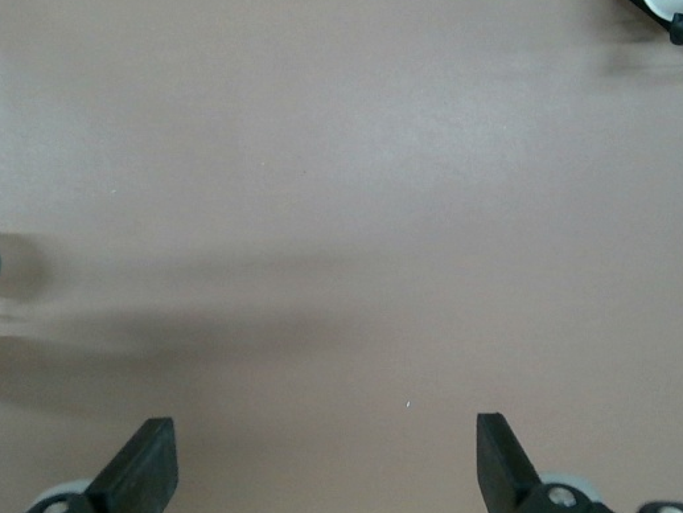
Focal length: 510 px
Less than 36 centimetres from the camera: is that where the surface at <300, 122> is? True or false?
false
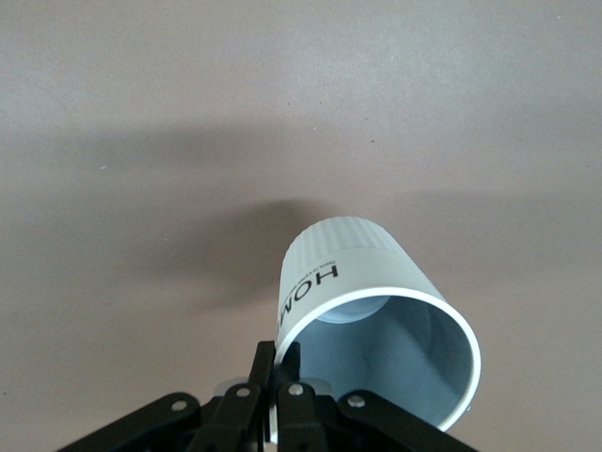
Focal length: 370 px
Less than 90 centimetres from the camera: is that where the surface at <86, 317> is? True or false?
true
